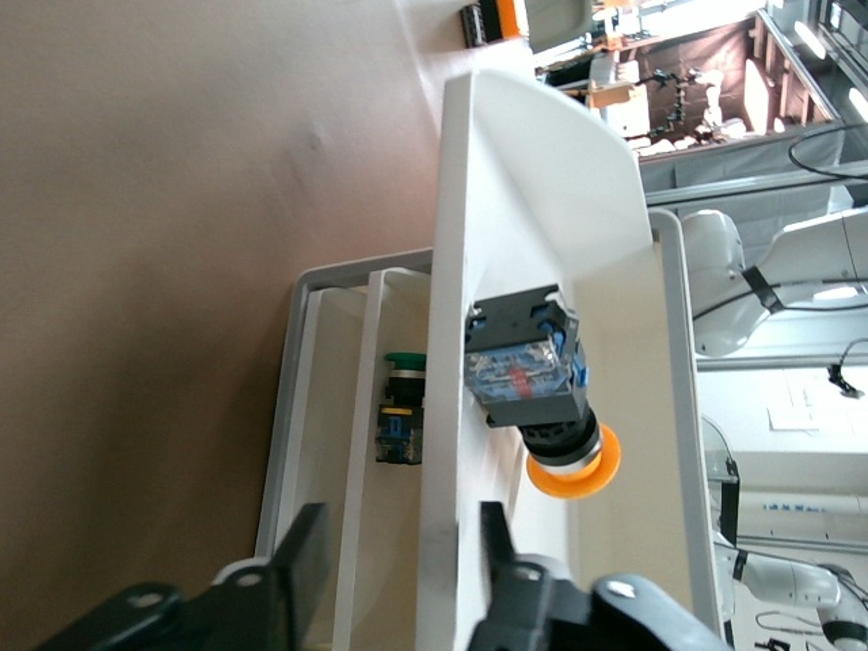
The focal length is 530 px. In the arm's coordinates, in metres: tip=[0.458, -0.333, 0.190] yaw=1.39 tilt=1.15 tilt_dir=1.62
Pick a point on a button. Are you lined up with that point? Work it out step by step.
Button: pixel (535, 388)
Spot straight below the gripper: (41, 490)
Error right in the image ≈ 0.029 m
Error up in the image ≈ 0.044 m
Image right, in the arm's axes = (cos(yaw), sin(yaw)) = (cos(1.39), sin(1.39)) = (0.180, 0.984)
Image up, in the arm's axes = (-sin(yaw), cos(yaw)) = (-0.984, 0.180)
Move = error right × image right + error up × image up = 0.029 × (0.180, 0.984) + 0.044 × (-0.984, 0.180) = (-0.038, 0.036) m
Target = tip + move = (0.458, -0.333) + (-0.038, 0.036) = (0.420, -0.297) m
Length of the move = √((-0.038)² + 0.036²) = 0.052 m
Lined up (within 0.02 m)? 0.052 ≥ 0.02, so no
